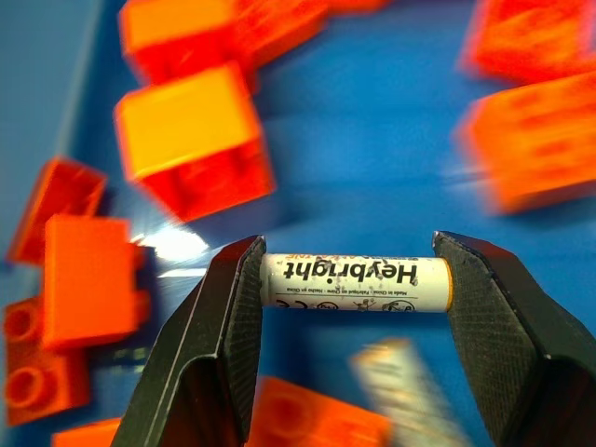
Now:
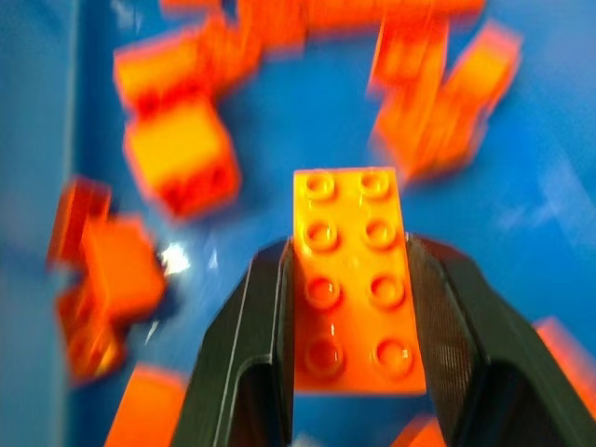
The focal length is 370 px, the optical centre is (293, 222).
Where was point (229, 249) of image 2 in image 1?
hidden
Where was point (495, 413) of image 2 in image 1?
on the gripper
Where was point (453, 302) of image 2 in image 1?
on the gripper
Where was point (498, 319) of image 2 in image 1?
on the gripper
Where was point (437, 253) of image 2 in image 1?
on the gripper
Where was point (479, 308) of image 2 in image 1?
on the gripper
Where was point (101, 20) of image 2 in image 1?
out of view
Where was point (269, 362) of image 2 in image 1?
on the gripper
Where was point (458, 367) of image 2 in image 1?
on the gripper
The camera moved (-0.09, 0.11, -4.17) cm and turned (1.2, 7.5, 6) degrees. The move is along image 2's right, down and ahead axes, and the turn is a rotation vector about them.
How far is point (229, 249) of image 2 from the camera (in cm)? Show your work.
Match in image 1: hidden, so can't triangulate
Depth by eye ≈ 14.7 cm
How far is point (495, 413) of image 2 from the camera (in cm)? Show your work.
Match in image 1: it moves with the camera, so can't triangulate
Depth by eye ≈ 6.0 cm
